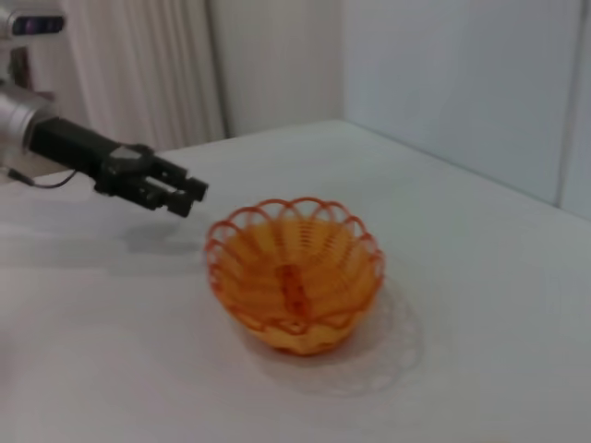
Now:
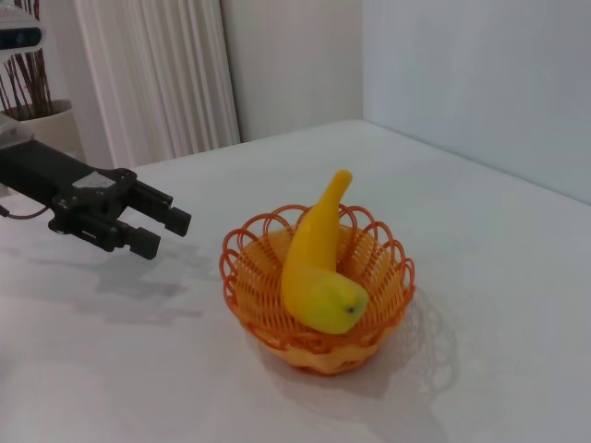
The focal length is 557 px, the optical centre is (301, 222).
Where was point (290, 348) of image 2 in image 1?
[270, 330]
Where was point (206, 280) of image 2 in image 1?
[191, 269]
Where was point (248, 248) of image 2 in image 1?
[232, 239]
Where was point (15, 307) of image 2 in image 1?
[7, 292]
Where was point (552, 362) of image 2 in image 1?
[507, 345]
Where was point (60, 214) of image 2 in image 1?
moved
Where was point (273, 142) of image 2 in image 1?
[257, 139]
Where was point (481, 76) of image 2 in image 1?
[455, 81]
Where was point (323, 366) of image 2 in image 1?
[300, 347]
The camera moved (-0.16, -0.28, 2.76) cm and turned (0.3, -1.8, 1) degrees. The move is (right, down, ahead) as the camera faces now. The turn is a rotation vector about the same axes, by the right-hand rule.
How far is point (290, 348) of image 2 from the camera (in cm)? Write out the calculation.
Match in image 1: (270, 330)
Lens distortion: small
Corrected for the turn = (270, 330) rotated by (-0.3, 1.8, -1) degrees = (289, 333)
Disparity in y = 333 − 348 = -15 px
Pixels from centre = 333 − 222 = 111 px
Depth = (focal length × move down − pixels from centre × move ahead) ÷ disparity = (557 × (-0.28) − 111 × 2.76) ÷ (-15) = (-155.96 − 306.36) ÷ (-15) = -462.32 ÷ (-15) = 30.8 cm
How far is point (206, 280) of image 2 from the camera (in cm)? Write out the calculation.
Match in image 1: (191, 269)
Lens distortion: small
Corrected for the turn = (191, 269) rotated by (-0.3, 1.8, -1) degrees = (210, 273)
Disparity in y = 273 − 280 = -7 px, too small to triangulate
Depth ≈ 44.6 cm
